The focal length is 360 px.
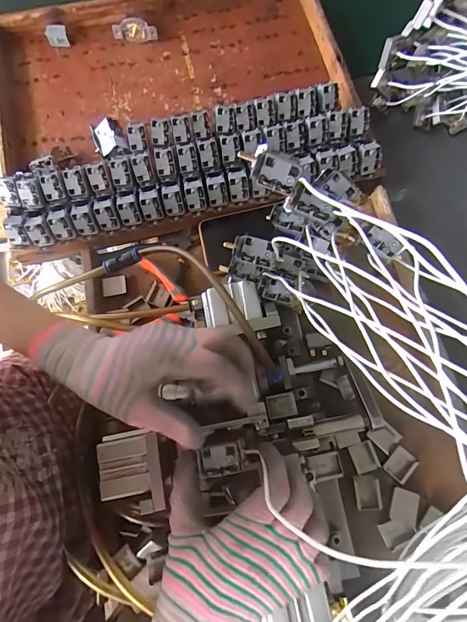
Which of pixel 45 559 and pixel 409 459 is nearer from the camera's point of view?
pixel 45 559

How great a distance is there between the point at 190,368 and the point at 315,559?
6.42 inches

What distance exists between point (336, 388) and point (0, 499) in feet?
1.08

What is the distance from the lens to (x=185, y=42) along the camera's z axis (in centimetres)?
60.6

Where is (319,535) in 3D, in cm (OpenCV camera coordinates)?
(6.1, 15.9, 25.8)

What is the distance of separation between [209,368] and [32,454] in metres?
0.18

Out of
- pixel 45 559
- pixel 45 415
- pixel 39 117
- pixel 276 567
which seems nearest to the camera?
pixel 276 567

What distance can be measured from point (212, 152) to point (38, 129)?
289mm

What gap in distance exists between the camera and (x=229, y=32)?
0.61 metres

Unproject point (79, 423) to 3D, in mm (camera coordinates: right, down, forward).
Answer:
(-169, 123, 399)

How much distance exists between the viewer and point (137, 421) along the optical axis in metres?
0.27

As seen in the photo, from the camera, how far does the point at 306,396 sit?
1.333 ft

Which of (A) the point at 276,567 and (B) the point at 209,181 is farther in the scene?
(B) the point at 209,181

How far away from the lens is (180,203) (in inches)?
17.81

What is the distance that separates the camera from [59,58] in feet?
1.91

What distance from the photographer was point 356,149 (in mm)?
453

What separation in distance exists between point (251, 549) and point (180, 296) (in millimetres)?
280

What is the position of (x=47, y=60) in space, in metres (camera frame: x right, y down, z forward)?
(-0.295, -0.399, 0.580)

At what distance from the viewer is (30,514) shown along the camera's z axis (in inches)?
10.54

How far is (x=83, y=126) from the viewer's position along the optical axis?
550 mm

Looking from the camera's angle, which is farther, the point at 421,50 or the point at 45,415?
the point at 421,50

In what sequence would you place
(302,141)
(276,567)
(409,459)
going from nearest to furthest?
(276,567) → (409,459) → (302,141)

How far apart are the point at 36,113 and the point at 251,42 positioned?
0.36m
